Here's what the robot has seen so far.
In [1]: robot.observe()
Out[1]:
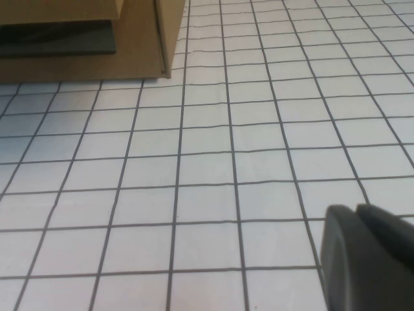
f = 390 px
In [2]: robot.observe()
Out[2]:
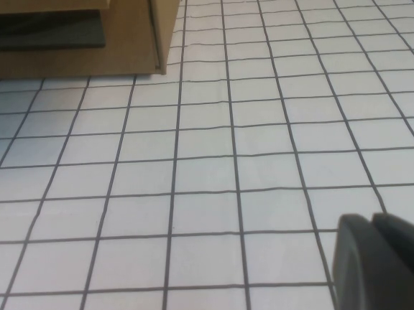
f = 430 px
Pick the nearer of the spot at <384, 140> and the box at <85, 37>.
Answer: The spot at <384, 140>.
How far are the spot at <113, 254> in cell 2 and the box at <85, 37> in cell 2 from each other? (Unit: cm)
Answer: About 23.1 cm.
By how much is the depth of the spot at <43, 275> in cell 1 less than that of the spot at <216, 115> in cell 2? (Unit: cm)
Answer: 12.2 cm.
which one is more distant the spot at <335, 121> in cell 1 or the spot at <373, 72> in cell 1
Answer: The spot at <373, 72> in cell 1.
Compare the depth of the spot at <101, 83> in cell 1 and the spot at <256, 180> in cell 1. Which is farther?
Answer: The spot at <101, 83> in cell 1.
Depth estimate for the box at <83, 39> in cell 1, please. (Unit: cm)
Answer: About 41.0 cm.
